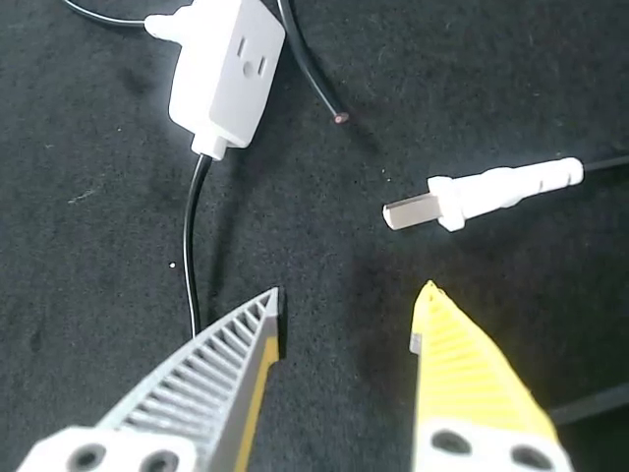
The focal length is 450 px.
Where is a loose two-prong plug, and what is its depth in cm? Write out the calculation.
Position in the image: (481, 191)
Edge pixels: (382, 212), (578, 184)
Apparent size = sqrt((578 - 382)**2 + (212 - 184)**2) = 198 px
Real size ~ 5.7 cm
Depth = focal length * real size / apparent size = 450 * 5.7 / 198 = 13.0 cm
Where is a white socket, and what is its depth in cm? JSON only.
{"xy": [222, 73], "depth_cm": 14.9}
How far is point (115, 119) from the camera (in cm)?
19.8
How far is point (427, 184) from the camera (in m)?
0.15
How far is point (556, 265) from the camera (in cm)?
13.0
